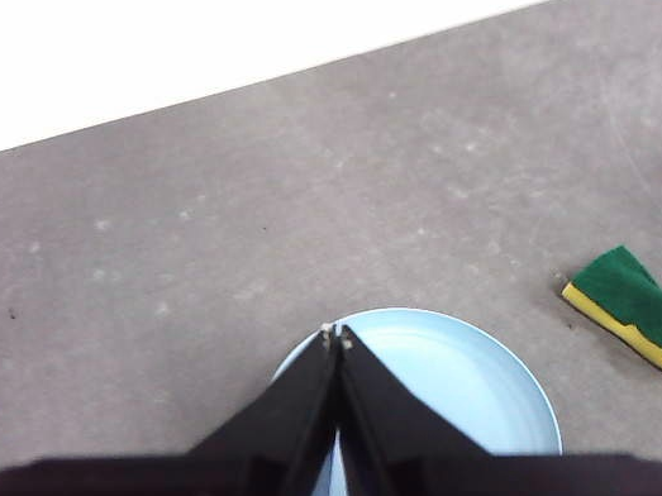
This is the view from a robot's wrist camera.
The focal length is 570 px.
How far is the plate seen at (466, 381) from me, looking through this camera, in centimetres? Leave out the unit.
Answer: 44.1
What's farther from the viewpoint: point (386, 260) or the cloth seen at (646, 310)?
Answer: point (386, 260)
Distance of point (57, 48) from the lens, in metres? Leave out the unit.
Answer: 0.640
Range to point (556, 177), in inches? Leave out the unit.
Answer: 24.9
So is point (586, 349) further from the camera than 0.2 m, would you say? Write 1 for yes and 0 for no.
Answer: 1
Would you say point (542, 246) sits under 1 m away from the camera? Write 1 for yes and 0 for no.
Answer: 1
